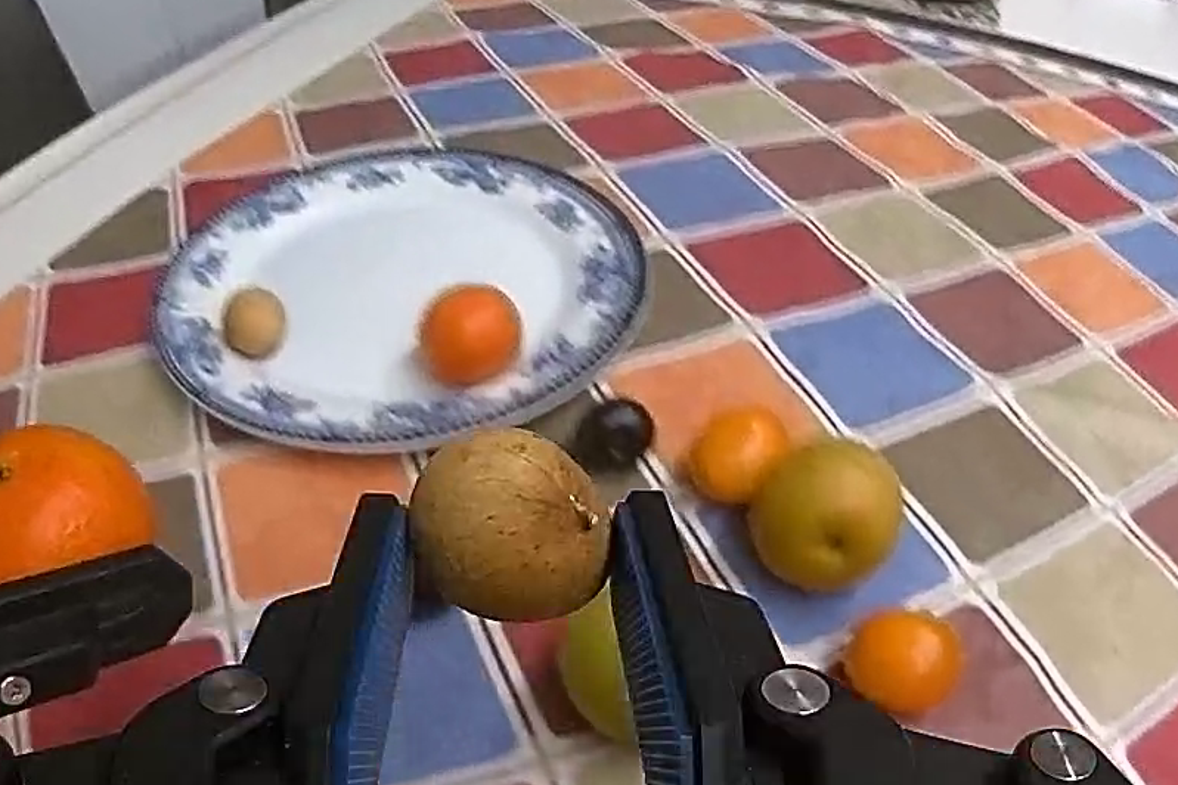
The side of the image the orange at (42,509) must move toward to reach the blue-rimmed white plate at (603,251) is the right.
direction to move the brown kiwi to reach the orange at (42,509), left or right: left
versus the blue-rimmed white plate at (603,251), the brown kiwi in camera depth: closer
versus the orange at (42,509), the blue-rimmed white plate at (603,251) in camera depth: farther
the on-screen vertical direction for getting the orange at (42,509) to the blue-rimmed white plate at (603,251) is up
